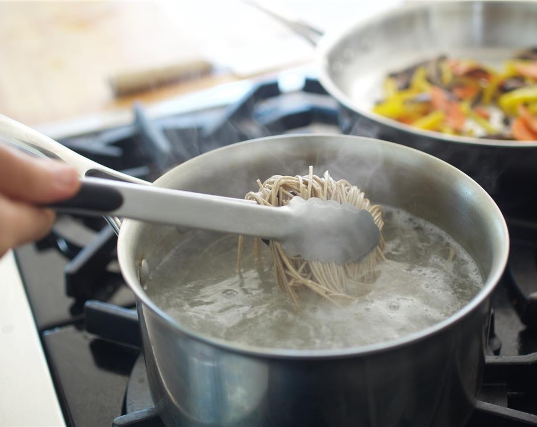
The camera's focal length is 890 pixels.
Please work out how wide the bundle of noodles near <314, 269> is.
0.080m.

What would a ruler say the pot rim near <319, 353> is, lengthwise?
0.184m.

Compare the pot rim near <319, 353> with the bundle of noodles near <314, 269>: which one is closer to the camera?
The pot rim.

